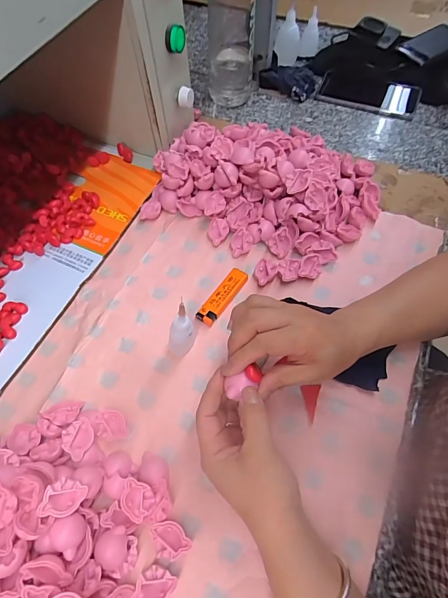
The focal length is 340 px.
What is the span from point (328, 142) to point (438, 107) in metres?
0.193

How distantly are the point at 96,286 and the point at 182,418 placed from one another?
0.649 feet

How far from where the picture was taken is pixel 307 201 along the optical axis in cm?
42.9

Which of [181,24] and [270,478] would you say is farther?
[181,24]

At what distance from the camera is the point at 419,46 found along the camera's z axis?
0.616 meters

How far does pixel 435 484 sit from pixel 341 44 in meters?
0.701

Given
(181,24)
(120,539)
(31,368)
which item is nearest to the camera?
(120,539)

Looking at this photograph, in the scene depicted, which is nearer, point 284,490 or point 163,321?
point 284,490

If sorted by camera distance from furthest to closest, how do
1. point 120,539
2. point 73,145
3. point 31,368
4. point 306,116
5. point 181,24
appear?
1. point 306,116
2. point 73,145
3. point 181,24
4. point 31,368
5. point 120,539

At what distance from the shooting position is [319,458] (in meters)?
0.324

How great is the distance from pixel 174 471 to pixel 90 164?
438 millimetres

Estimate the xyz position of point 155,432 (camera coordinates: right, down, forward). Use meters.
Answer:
(-0.070, 0.136, 0.340)

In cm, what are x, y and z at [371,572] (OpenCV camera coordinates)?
(12.5, 23.4, 28.7)

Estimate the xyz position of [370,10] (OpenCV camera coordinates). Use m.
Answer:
(0.309, -0.609, 0.776)

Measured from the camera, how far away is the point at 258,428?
248mm

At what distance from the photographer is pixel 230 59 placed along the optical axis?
0.577 meters

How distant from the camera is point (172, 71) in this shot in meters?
0.469

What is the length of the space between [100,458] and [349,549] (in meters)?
0.241

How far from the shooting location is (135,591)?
0.265 meters

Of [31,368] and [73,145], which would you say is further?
[73,145]

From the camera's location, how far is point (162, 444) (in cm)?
33.7

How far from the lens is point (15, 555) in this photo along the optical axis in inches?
9.32

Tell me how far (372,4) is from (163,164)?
2.120 ft
